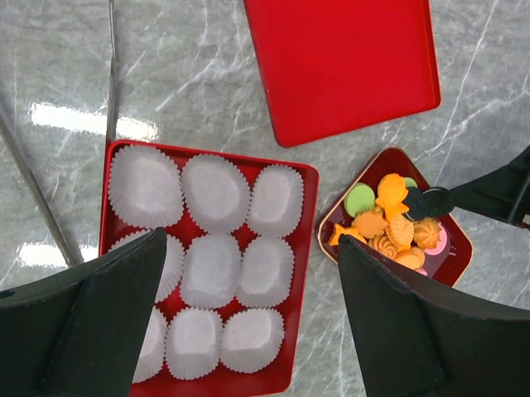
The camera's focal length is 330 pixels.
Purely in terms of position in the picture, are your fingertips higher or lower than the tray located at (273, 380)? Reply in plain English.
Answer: In the picture, the fingertips appear higher than the tray located at (273, 380).
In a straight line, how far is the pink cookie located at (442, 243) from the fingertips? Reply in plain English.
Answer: The fingertips are 389 millimetres from the pink cookie located at (442, 243).
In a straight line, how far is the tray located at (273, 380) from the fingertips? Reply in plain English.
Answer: The fingertips are 276 millimetres from the tray located at (273, 380).
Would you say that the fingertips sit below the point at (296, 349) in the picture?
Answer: No.
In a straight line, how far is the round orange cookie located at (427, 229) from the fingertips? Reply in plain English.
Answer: The fingertips are 359 millimetres from the round orange cookie located at (427, 229).
